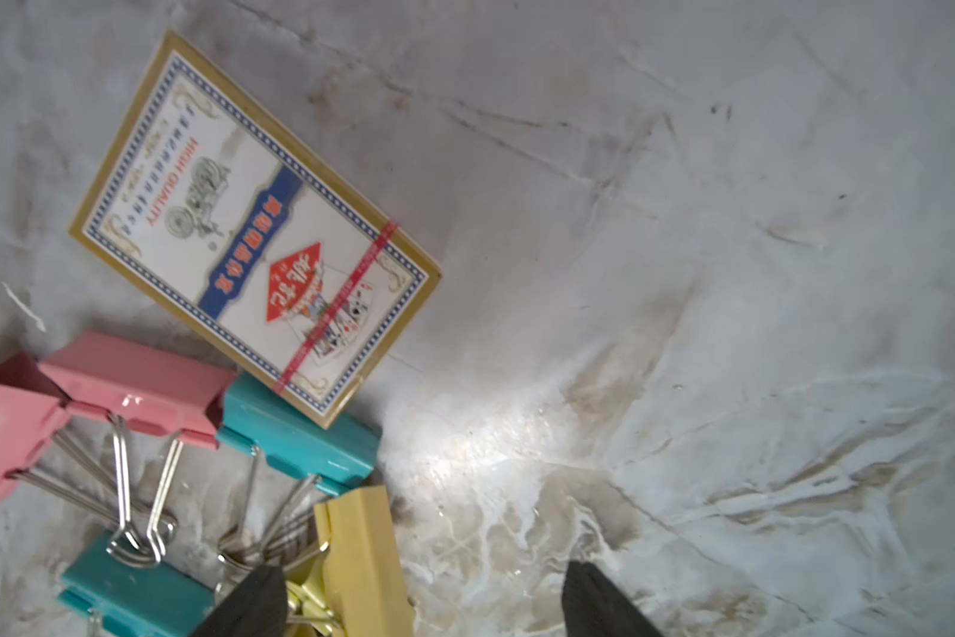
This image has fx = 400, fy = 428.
the pink clip near x=127, y=379 width, estimated (m):
0.024
the pink clip near x=127, y=379 camera distance (m):
0.123
